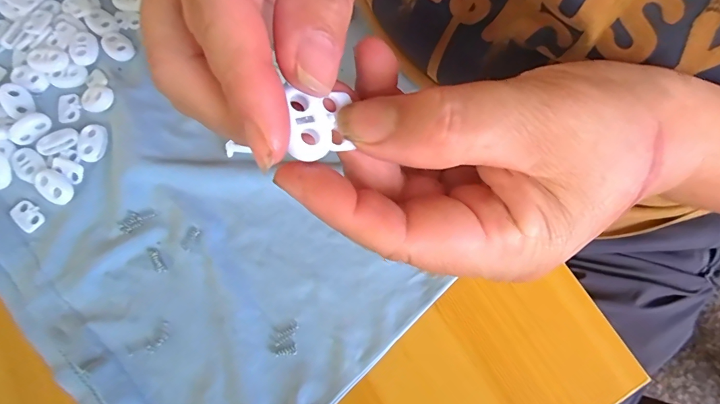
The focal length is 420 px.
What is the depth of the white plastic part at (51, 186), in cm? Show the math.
Opposite edges: (37, 173), (71, 199)
True span ≈ 2.4 cm
Span in the image = sqrt((71 - 37)^2 + (199 - 173)^2) = 43 px
Depth = focal length * true span / span in the image = 420 * 2.4 / 43 = 23.4 cm
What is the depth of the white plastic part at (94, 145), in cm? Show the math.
Opposite edges: (92, 124), (92, 162)
True span ≈ 2.2 cm
Span in the image = 162 - 124 = 38 px
Depth = focal length * true span / span in the image = 420 * 2.2 / 38 = 24.3 cm
